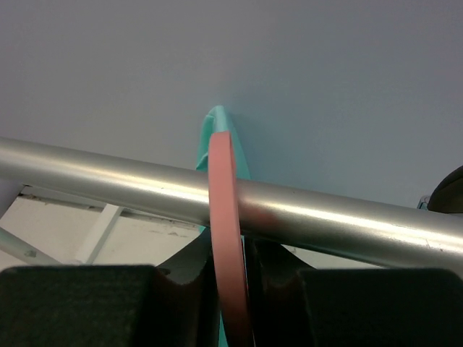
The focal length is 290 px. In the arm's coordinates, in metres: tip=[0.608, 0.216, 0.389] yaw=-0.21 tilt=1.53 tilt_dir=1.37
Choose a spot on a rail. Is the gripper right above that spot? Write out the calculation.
Rail: at (347, 224)
Going straight down, the gripper lands at: (234, 212)
Offset right in the image ≈ 0.047 m
Offset up in the image ≈ -0.028 m
Image right, in the arm's axes = (cos(yaw), sin(yaw)) = (cos(-0.21), sin(-0.21)) = (0.978, -0.208)
Image up, in the arm's axes = (-sin(yaw), cos(yaw)) = (0.208, 0.978)
Move = offset right · image right + offset up · image up = 0.047 · (0.978, -0.208) + (-0.028) · (0.208, 0.978) = (0.040, -0.037) m
Target = tip + move = (0.608, 0.216) + (0.040, -0.037) = (0.648, 0.179) m
Distance to move = √(0.040² + (-0.037)²) = 0.054 m
Lined up (within 0.02 m)? 0.054 ≥ 0.02, so no
